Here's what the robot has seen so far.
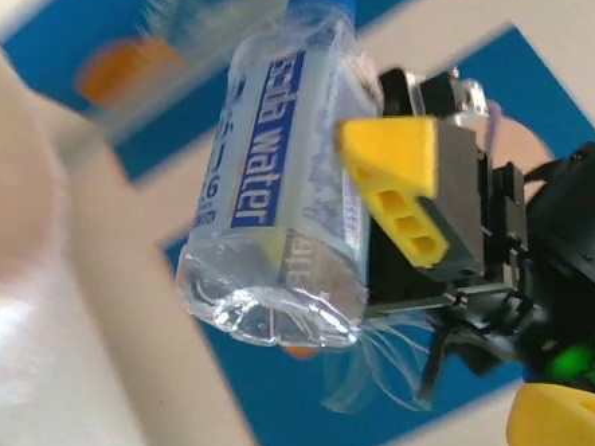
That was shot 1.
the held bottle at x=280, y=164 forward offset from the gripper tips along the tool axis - 0.098 m
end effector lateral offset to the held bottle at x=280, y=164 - 0.013 m to the right
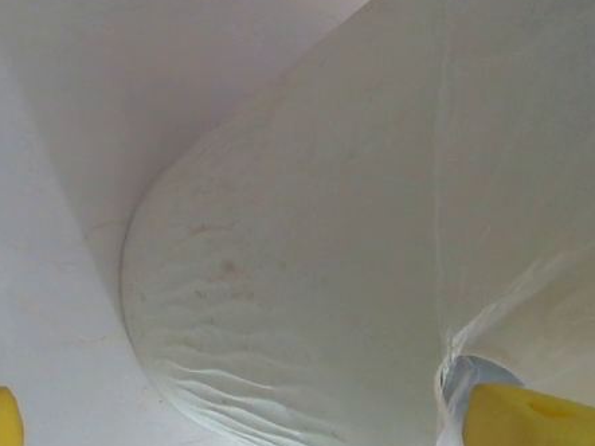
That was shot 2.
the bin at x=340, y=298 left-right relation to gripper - Right
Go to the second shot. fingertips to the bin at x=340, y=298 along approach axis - 0.059 m
